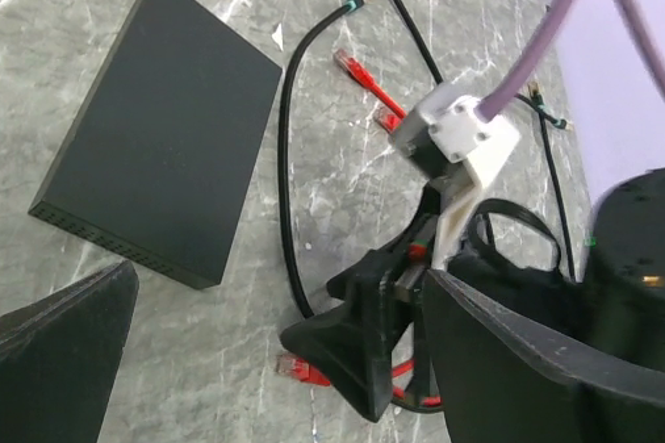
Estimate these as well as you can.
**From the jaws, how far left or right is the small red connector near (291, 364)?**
2 mm right.

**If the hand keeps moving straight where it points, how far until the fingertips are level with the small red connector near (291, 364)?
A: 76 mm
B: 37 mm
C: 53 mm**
C

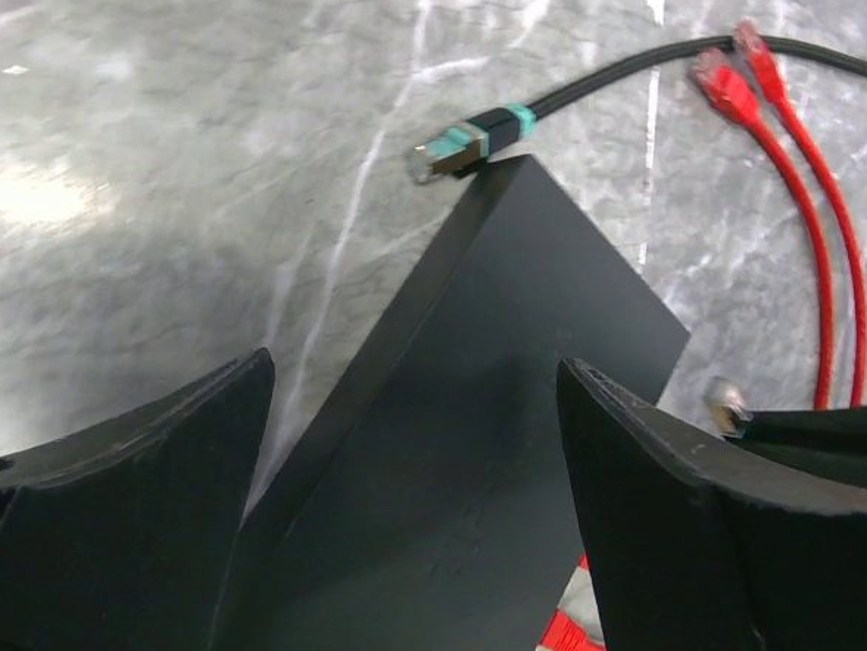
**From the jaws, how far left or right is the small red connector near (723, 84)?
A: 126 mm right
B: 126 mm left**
A

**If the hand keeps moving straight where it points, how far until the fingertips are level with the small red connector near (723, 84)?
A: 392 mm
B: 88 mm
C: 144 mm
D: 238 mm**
C

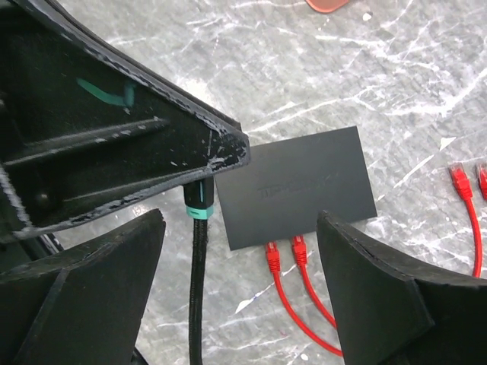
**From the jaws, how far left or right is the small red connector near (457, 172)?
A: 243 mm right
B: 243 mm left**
A

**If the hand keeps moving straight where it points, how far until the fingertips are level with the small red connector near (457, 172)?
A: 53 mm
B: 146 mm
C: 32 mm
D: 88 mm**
B

